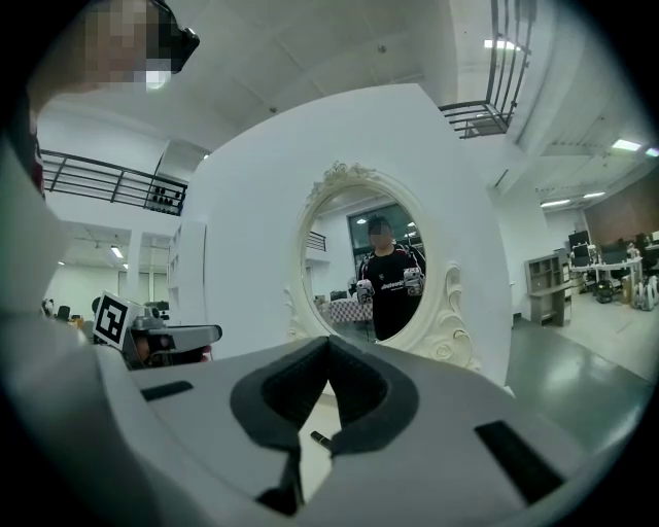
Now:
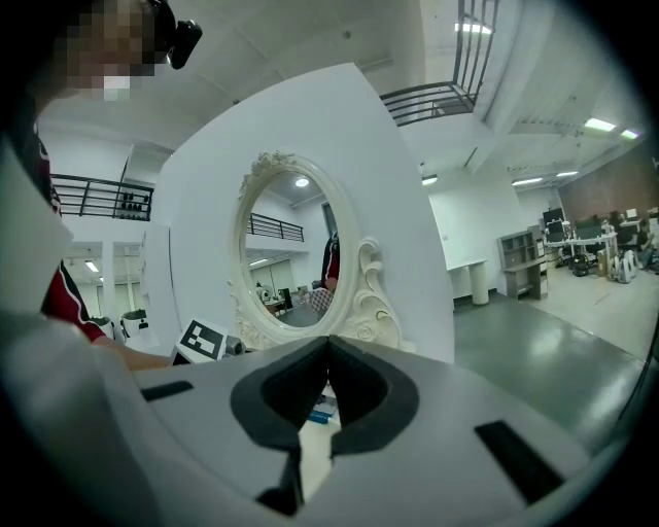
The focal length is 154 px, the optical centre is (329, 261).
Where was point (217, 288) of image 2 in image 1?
[266, 294]
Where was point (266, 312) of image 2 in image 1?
[325, 324]
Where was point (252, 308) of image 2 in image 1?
[312, 319]
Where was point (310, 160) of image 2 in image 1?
[393, 177]
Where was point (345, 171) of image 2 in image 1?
[428, 194]
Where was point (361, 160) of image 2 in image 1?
[443, 185]
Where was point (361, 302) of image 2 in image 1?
[443, 321]
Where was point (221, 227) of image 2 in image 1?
[279, 233]
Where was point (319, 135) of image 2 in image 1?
[398, 154]
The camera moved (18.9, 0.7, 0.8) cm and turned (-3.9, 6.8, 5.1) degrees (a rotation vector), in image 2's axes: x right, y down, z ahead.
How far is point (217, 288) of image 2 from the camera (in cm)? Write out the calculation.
Match in image 1: (266, 294)
Lens distortion: too large to triangulate
Estimated depth: about 67.7 cm
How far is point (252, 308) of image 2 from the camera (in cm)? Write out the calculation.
Match in image 1: (312, 319)
Lens distortion: too large to triangulate
Estimated depth: about 56.6 cm
